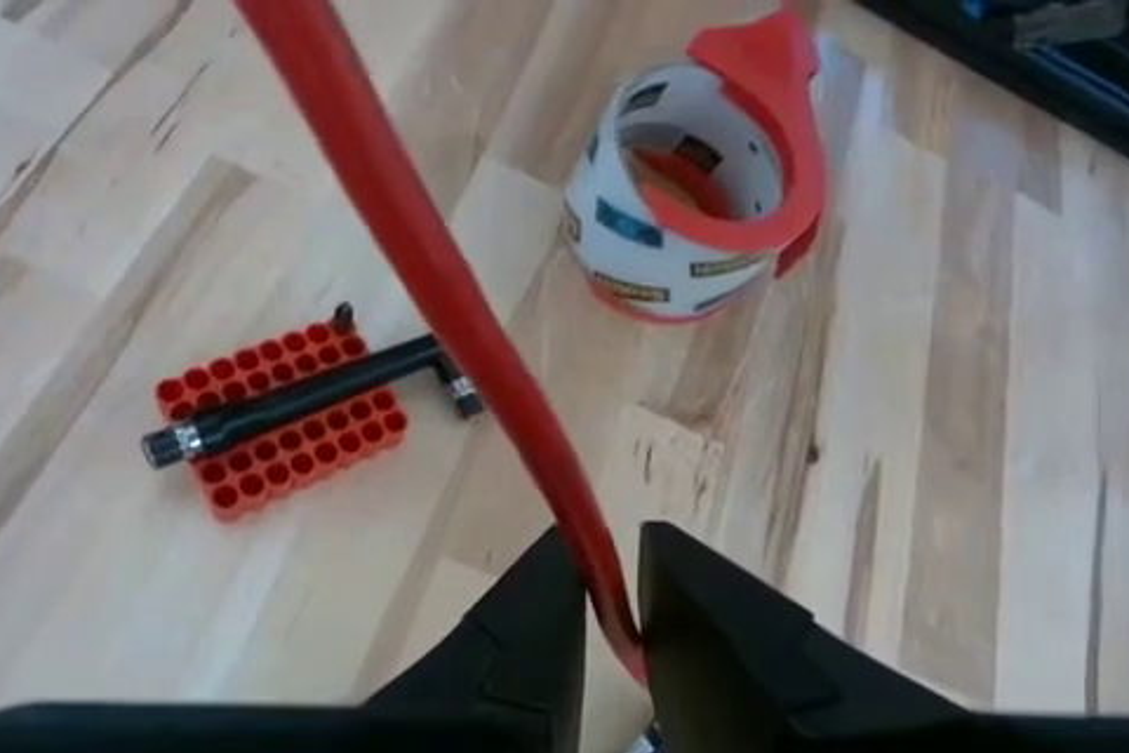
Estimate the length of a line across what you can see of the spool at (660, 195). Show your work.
Physical size ≈ 10.1 cm
Endpoints: (572, 242), (812, 117)
Size in the image = √((812 - 572)² + (242 - 117)²) = 271 px
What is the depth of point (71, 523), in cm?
21.8
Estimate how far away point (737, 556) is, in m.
0.278
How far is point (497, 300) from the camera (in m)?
0.287
